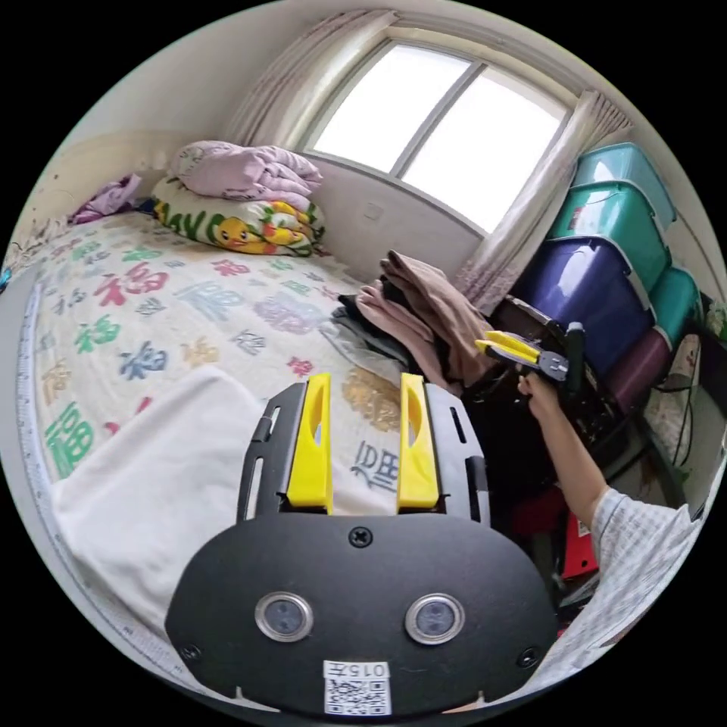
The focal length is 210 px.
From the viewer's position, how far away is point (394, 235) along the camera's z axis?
3.424ft

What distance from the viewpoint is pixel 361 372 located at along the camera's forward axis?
48.2cm

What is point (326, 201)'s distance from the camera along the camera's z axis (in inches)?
40.46

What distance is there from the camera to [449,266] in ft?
3.399

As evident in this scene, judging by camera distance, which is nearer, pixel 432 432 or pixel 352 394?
pixel 432 432

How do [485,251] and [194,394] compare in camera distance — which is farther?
[485,251]

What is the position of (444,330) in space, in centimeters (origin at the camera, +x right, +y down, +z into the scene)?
(18.6, -9.5, 48.1)

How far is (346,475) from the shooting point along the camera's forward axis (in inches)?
10.74

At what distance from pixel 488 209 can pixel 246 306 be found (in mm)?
1404

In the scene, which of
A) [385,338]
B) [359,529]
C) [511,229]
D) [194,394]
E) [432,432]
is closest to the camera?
[359,529]

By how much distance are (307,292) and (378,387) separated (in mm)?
424

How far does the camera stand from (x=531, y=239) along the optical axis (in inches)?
26.76

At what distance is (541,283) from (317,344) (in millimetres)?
921

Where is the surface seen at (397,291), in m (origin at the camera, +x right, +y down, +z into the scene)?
(0.081, -0.208, 0.540)

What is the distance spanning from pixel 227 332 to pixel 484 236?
48.98 inches

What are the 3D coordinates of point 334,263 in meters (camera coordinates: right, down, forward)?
(-0.181, -0.594, 1.093)

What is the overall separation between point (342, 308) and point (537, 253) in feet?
3.126

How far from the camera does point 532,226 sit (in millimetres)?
653

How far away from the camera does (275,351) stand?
40.1 centimetres

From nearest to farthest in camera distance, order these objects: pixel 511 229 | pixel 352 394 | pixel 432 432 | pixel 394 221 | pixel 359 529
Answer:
pixel 359 529
pixel 432 432
pixel 352 394
pixel 511 229
pixel 394 221

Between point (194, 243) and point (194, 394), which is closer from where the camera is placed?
point (194, 394)

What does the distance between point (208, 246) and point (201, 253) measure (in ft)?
0.341

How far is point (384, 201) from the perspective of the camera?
0.963 metres
